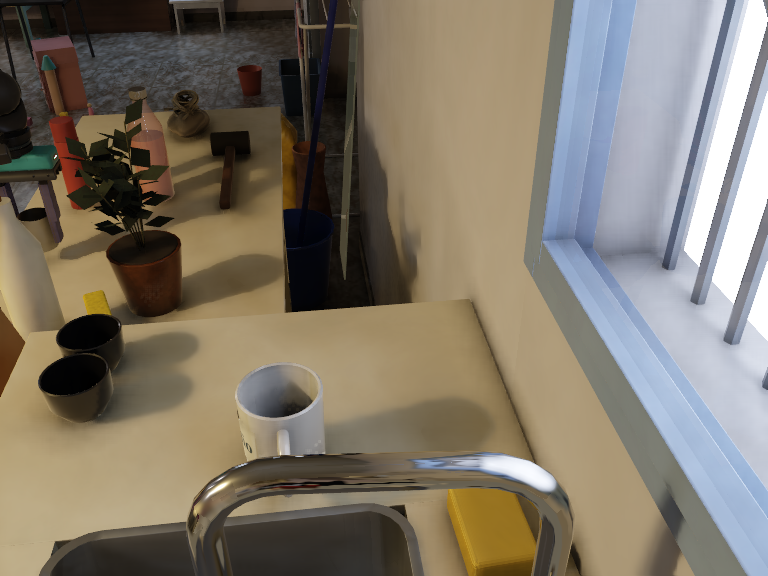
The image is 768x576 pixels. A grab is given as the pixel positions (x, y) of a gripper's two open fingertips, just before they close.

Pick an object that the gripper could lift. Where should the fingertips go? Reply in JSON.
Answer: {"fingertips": [[53, 357], [122, 366]]}

